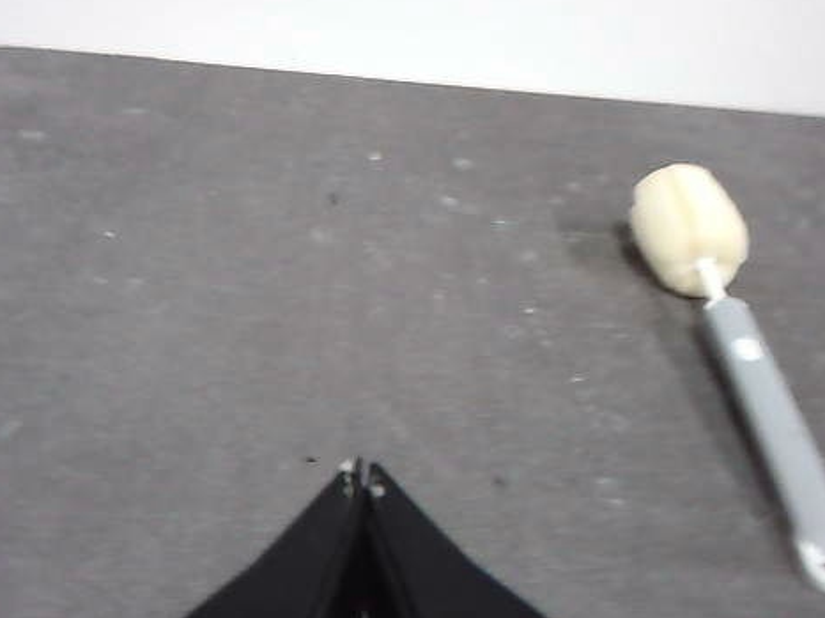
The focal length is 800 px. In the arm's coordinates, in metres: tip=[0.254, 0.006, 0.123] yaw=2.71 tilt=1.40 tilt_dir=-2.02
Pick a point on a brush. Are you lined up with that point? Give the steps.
Brush: pixel (755, 390)
Spot straight below the gripper: below the picture
Error right in the picture ≈ 0.178 m
Error up in the picture ≈ 0.184 m
Picture right, in the arm's axes = (cos(yaw), sin(yaw)) = (cos(2.71), sin(2.71)) = (-0.908, 0.418)
Picture up, in the arm's axes = (-sin(yaw), cos(yaw)) = (-0.418, -0.908)
Move = error right × picture right + error up × picture up = 0.178 × (-0.908, 0.418) + 0.184 × (-0.418, -0.908) = (-0.239, -0.093) m
Target = tip + move = (0.254, 0.006) + (-0.239, -0.093) = (0.015, -0.087) m
Distance to move = √((-0.239)² + (-0.093)²) = 0.256 m
Lined up (within 0.02 m)? 0.256 ≥ 0.02, so no
